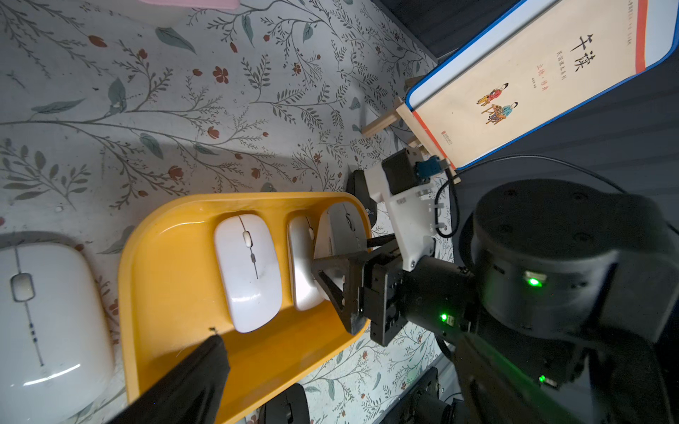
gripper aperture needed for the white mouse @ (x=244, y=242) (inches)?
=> Approximately 2.1 in.
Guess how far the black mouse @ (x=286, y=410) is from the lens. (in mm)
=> The camera is 259 mm from the black mouse @ (x=286, y=410).
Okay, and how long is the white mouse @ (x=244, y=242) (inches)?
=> Maybe 4.2 in.
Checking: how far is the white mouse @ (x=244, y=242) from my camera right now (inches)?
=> I'd say 9.0 in.
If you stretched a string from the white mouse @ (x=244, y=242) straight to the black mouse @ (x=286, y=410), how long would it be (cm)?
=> Roughly 18.1 cm in a straight line.
